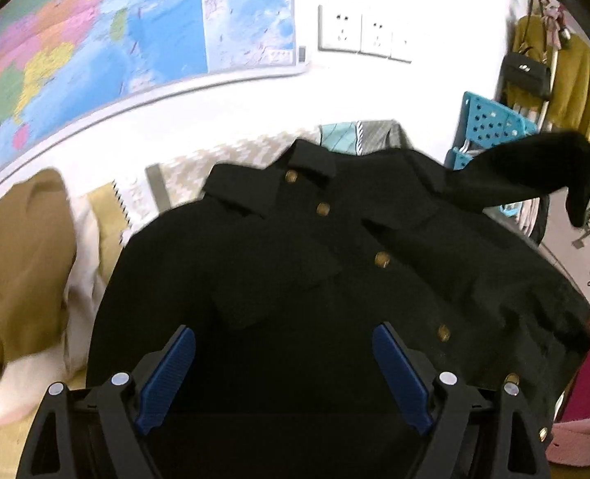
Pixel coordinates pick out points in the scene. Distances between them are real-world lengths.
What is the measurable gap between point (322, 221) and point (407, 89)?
0.419m

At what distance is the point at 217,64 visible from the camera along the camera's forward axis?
253mm

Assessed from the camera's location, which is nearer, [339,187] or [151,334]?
[151,334]

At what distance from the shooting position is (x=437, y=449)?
1.48 inches

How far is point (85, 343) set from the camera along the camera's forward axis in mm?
138

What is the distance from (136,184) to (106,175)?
47mm

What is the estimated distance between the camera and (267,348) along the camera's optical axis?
16.6 centimetres

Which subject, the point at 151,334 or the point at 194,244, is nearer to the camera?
the point at 151,334

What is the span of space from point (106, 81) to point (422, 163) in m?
0.433

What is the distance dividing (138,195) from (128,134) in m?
0.085

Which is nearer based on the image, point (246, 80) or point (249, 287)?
point (249, 287)

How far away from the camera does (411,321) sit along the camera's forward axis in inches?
6.94

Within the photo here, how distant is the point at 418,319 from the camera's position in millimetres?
178

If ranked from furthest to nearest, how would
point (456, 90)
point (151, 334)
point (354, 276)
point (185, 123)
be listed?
point (456, 90), point (185, 123), point (354, 276), point (151, 334)

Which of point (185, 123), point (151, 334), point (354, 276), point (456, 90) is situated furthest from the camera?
point (456, 90)

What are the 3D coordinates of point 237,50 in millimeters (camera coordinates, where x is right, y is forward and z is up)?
(-69, 253, 245)

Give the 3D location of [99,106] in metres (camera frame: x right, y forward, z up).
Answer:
(-0.226, 0.202, 0.164)

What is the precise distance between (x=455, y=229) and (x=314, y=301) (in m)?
0.186

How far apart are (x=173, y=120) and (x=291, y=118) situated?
177mm

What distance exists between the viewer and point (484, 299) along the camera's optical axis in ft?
0.599

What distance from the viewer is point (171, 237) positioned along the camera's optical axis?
22.9cm

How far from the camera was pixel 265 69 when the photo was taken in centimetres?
29.0

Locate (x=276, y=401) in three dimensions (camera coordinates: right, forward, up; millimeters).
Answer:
(-11, 140, -105)
